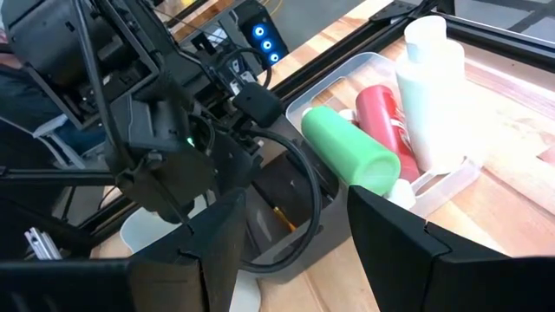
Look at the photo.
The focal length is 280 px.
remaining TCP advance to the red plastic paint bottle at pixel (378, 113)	22.9 cm
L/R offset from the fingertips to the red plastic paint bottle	right by 10.9 cm
